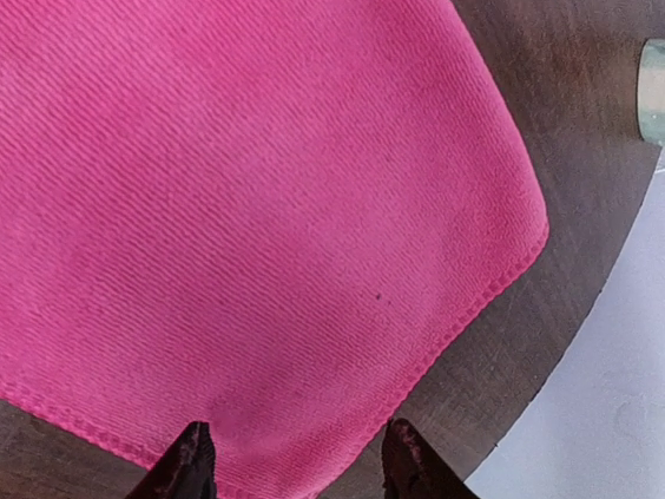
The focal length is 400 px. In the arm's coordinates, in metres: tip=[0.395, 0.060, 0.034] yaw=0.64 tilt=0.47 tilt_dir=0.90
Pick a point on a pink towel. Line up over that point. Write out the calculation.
Pink towel: at (223, 182)
Spot straight below the gripper: (275, 405)
Offset right in the picture: about -0.009 m
Offset up in the picture: about 0.064 m
Picture right, in the arm's axes = (cos(yaw), sin(yaw)) = (cos(0.64), sin(0.64)) = (0.802, 0.597)
Picture up, in the arm's axes = (-sin(yaw), cos(yaw)) = (-0.597, 0.802)
Move = offset right * picture right + offset up * picture up = -0.009 * (0.802, 0.597) + 0.064 * (-0.597, 0.802) = (-0.045, 0.046) m
Target = tip + move = (0.395, 0.060) + (-0.045, 0.046) = (0.350, 0.106) m
Length of the move = sqrt((-0.045)^2 + 0.046^2) = 0.064 m
Lined up to begin with (within 0.02 m)? 0.064 >= 0.02, so no
